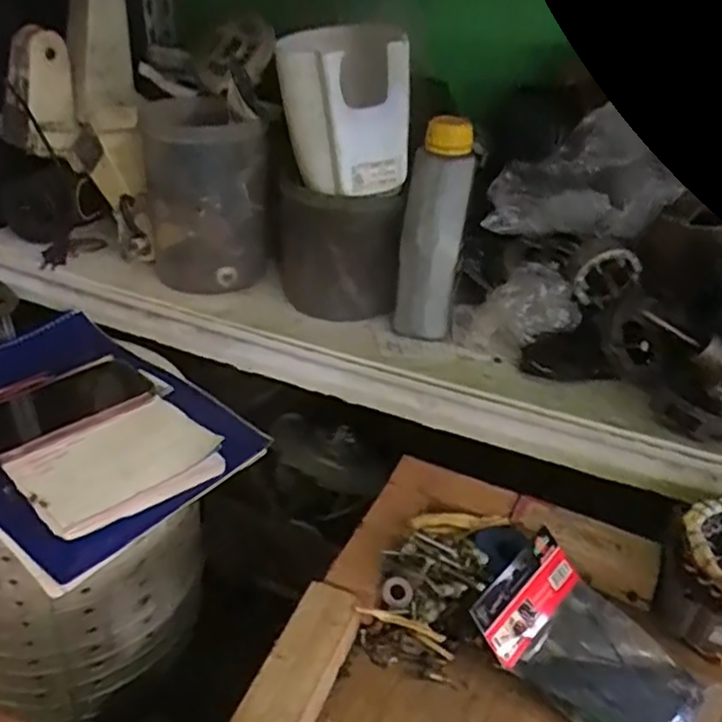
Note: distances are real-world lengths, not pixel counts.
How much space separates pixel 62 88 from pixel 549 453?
0.73 metres

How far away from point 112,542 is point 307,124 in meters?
0.41

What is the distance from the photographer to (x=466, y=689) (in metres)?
0.47

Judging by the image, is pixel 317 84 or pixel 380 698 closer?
pixel 380 698

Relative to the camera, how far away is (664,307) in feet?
1.93

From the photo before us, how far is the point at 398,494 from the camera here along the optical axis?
57.7 cm

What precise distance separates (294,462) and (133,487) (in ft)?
0.71

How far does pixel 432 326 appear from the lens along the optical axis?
685mm

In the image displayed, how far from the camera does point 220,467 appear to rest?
1.985 feet

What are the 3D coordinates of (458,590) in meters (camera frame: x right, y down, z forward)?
(0.070, 0.164, 0.487)

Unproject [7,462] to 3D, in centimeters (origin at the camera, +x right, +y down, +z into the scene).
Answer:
(-29.7, 8.5, 57.1)

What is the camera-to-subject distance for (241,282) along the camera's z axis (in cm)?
76.9

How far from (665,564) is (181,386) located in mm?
468

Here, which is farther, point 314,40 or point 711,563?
point 314,40

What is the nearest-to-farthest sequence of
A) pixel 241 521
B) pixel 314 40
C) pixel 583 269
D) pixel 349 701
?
pixel 349 701
pixel 314 40
pixel 583 269
pixel 241 521

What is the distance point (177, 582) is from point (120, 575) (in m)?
0.10

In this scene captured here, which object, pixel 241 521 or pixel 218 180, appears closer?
pixel 218 180

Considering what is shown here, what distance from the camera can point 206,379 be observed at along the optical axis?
35.04 inches

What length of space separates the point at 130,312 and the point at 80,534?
0.29 metres

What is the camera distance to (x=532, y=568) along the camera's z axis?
508mm

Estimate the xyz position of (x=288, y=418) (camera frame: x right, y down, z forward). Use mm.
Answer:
(-85, 68, 796)

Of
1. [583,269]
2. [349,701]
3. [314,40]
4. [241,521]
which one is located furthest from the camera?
[241,521]

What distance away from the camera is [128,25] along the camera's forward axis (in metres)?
0.88
